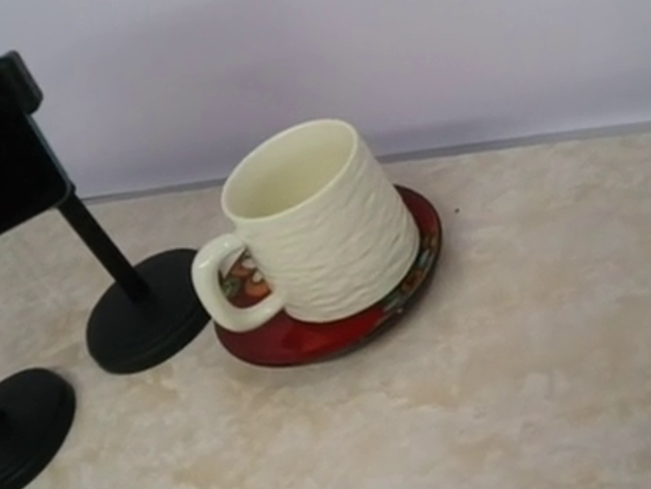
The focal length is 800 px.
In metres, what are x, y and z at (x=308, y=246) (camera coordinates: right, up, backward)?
(-0.010, -0.001, -0.445)

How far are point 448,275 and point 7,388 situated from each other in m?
0.339

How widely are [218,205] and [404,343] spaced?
26.9 centimetres

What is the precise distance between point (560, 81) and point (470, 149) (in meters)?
0.091

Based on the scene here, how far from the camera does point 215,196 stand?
688 mm

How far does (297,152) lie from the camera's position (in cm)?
49.9

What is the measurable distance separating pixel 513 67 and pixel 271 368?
0.260 meters

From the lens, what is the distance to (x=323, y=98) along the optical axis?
62.3 centimetres

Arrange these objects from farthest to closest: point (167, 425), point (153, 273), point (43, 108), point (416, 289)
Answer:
point (43, 108) → point (153, 273) → point (167, 425) → point (416, 289)

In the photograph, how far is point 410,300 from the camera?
1.564ft

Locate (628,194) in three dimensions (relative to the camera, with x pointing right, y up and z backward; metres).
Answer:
(0.181, 0.030, -0.462)

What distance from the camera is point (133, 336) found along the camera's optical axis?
1.823 feet

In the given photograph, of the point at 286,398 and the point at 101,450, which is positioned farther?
the point at 101,450

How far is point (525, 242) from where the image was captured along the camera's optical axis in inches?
18.60

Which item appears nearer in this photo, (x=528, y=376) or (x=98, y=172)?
(x=528, y=376)

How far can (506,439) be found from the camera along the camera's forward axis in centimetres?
37.6

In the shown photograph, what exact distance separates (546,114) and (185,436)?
0.329 m

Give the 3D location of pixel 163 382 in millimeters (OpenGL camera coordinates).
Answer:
(-109, -92, -529)

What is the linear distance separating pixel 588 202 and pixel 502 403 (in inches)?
5.87

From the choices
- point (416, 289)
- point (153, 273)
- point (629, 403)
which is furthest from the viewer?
point (153, 273)

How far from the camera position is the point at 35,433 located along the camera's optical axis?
52.8 centimetres

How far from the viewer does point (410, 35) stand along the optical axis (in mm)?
551

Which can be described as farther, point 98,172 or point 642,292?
point 98,172
